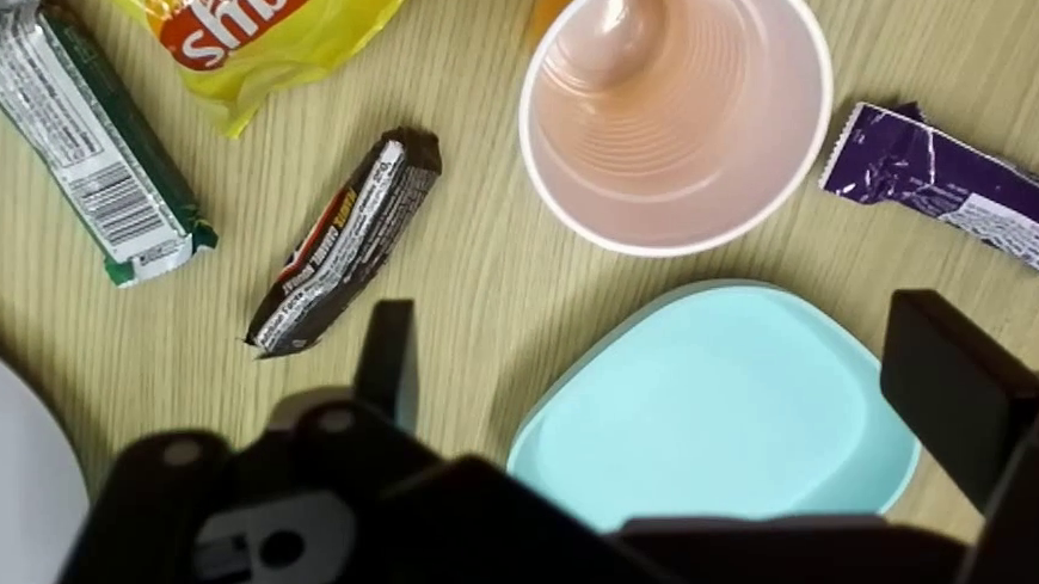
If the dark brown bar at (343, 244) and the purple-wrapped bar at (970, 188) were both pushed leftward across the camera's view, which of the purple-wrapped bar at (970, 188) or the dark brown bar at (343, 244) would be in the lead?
the dark brown bar
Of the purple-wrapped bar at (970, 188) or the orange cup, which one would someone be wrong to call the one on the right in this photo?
the orange cup
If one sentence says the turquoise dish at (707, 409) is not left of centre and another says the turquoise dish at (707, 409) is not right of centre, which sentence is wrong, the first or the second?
the second
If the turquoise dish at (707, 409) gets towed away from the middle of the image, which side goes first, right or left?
right
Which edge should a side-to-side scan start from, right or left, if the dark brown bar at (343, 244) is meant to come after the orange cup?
right
